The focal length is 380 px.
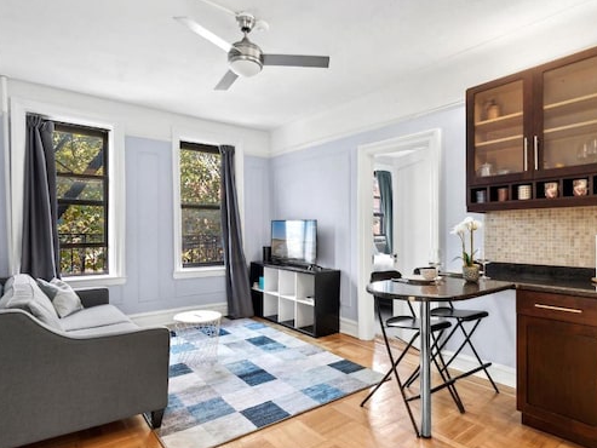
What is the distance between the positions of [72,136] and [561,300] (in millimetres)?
4982

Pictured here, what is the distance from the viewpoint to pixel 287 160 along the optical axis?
5.55m

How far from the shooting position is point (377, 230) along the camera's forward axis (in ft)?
21.7

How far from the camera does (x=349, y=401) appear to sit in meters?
2.77

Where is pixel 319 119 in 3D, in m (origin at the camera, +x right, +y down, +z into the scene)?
(0.27, -1.36, 5.01)

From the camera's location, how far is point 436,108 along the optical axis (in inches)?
142

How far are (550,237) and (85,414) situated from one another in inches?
132

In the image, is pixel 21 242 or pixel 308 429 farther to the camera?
pixel 21 242

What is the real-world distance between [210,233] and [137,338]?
125 inches

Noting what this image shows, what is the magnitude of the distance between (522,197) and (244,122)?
3.81 meters

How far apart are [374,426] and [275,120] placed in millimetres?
4100

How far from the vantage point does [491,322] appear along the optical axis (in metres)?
3.18

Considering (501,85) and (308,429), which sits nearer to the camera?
(308,429)

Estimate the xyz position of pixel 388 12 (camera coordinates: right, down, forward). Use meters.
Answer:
(0.63, -1.47, 2.70)

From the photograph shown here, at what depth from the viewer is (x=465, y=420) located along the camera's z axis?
2462mm

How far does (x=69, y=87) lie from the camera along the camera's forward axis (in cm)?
416

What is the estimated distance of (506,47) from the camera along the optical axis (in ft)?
10.2

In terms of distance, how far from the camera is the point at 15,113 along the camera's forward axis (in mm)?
3918

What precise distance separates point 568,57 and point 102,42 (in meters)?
3.43

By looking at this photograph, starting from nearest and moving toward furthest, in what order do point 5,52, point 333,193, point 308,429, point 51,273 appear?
point 308,429 → point 5,52 → point 51,273 → point 333,193

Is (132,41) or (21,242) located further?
(21,242)

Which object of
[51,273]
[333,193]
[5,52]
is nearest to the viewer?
[5,52]

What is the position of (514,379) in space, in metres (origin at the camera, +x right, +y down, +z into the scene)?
(1.71, 1.24, 2.96)
